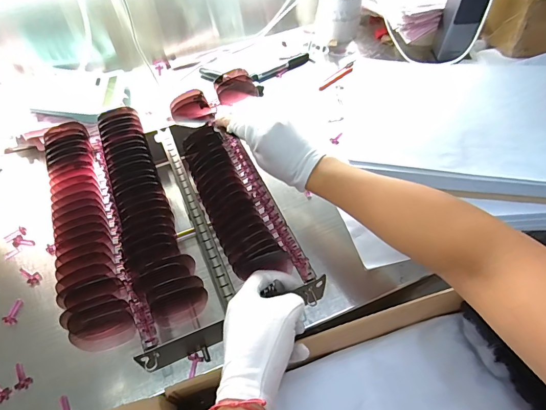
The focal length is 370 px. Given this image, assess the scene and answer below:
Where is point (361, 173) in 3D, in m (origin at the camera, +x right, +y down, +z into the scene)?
(0.094, -0.033, 0.400)

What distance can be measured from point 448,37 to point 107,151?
642 millimetres

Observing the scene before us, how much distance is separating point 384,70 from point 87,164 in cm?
54.0

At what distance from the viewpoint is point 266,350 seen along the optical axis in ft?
0.945

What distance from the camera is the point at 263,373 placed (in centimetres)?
27.9

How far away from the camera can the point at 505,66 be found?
68.4 cm

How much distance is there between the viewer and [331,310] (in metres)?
0.436

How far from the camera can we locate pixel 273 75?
71.7 centimetres

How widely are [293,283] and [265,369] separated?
107 mm

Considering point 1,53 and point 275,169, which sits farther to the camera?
point 1,53

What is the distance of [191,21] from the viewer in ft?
3.012

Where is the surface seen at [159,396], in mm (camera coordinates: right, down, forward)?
(-107, 180, 338)

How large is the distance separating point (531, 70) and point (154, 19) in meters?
0.830

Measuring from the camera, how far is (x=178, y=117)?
0.519 metres

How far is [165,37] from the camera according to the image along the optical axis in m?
0.963

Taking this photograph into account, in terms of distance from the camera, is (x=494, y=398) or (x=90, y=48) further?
(x=90, y=48)

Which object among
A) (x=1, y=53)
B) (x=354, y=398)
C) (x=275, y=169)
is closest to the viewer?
(x=354, y=398)

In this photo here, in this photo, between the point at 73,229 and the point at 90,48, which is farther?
the point at 90,48

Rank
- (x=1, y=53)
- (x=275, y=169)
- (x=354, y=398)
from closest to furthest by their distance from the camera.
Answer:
(x=354, y=398) < (x=275, y=169) < (x=1, y=53)

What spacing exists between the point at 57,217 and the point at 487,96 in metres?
0.653

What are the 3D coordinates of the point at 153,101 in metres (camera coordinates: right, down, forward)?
(-0.222, -0.191, 0.681)

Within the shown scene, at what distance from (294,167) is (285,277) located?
0.454 ft

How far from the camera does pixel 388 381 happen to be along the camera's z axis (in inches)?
15.46
